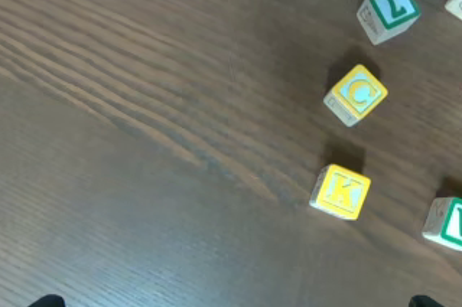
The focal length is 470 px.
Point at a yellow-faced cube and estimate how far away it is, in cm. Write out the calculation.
Pixel: (341, 188)
Endpoints: (316, 183), (364, 201)
Apparent size = √((364 − 316)² + (201 − 183)²) = 51 px
Actual size ≈ 3.5 cm
Distance from the camera = focal length × actual size / apparent size = 470 × 3.5 / 51 = 32.3 cm
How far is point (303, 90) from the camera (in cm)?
35.9
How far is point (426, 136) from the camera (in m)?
0.355
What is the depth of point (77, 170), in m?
0.350
